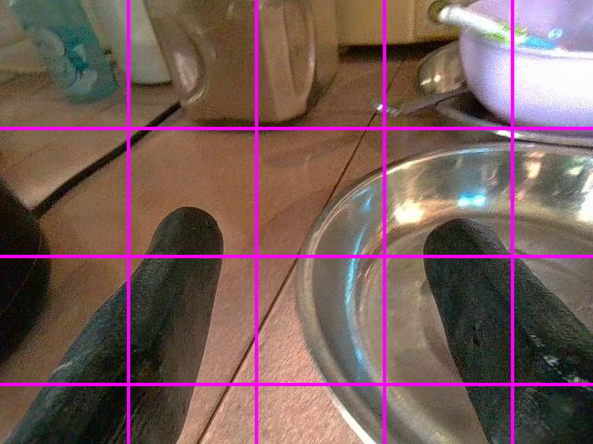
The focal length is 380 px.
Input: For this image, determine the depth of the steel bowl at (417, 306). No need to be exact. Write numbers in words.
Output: fifteen centimetres
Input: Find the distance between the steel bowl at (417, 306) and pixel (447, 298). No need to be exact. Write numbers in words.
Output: seven centimetres
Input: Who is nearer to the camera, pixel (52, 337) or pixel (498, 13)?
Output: pixel (52, 337)
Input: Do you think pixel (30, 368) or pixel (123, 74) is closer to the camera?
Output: pixel (30, 368)
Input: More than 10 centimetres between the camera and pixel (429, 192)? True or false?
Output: true
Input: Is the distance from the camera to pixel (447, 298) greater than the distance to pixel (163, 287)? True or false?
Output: true
